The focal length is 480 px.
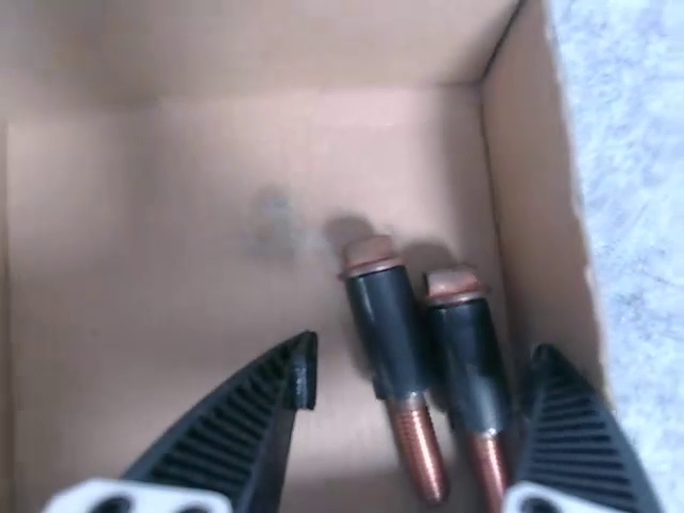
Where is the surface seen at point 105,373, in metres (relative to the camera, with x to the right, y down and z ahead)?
(-0.074, 0.035, 0.144)

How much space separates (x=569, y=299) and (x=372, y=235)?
59 mm

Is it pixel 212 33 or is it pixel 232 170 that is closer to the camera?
pixel 212 33

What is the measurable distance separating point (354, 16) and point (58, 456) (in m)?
0.149

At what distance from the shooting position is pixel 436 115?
0.154 metres

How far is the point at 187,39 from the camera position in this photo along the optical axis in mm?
125

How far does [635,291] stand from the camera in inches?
5.87

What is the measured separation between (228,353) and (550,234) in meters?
0.097

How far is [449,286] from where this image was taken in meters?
0.132

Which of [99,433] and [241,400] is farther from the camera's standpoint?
[99,433]

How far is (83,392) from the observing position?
0.469 ft

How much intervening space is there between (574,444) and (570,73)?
121mm

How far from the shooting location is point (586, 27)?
0.158 m

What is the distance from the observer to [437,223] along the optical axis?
150 millimetres

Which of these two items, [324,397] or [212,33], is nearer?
[212,33]

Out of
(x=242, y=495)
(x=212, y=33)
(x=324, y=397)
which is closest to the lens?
(x=242, y=495)

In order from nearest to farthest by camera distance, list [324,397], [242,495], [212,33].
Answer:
[242,495], [212,33], [324,397]

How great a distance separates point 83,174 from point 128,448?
0.084 meters

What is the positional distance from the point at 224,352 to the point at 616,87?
0.490 feet

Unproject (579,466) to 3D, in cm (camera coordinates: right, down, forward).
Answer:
(3.8, 3.5, 8.2)

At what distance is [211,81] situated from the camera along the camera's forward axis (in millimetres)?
144

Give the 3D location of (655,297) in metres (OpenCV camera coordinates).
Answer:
(0.093, 0.013, 0.149)

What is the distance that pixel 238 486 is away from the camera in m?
0.081
